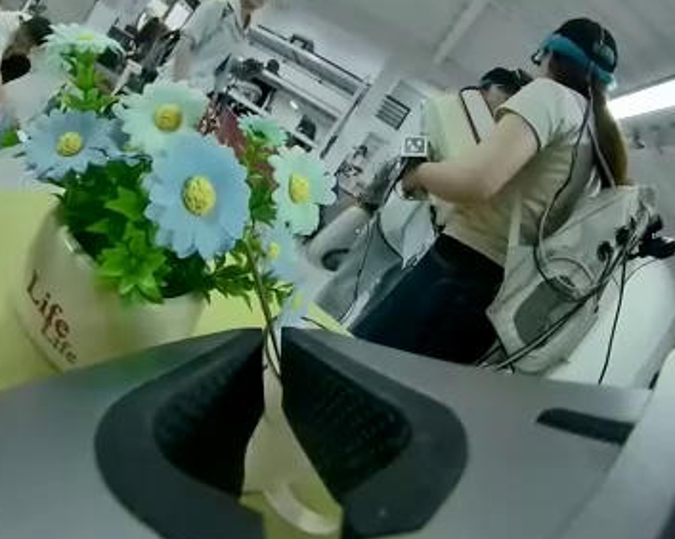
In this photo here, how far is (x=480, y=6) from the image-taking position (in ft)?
5.968

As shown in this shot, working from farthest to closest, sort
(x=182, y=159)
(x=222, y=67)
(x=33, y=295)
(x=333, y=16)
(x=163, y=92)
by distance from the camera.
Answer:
(x=333, y=16) > (x=222, y=67) > (x=33, y=295) > (x=163, y=92) > (x=182, y=159)

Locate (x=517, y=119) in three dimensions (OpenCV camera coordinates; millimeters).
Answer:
(342, -249, 459)

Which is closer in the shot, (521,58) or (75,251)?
(75,251)

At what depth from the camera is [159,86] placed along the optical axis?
0.318ft

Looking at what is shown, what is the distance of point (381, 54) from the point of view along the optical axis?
3.287m

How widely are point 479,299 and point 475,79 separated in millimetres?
3972

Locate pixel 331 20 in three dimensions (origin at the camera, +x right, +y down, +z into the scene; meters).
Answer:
(0.082, -3.529, 3.198)

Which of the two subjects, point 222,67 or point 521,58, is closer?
point 222,67

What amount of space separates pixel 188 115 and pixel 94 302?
0.356 ft

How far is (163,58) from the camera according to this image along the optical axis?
3.373 ft

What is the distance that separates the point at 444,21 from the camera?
8.190 ft

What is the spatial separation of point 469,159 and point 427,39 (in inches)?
149.85

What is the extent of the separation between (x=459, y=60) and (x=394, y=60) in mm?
869

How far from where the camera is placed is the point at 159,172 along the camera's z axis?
0.066 meters

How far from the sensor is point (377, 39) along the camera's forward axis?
10.550ft

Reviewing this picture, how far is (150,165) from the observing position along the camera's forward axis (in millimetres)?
98
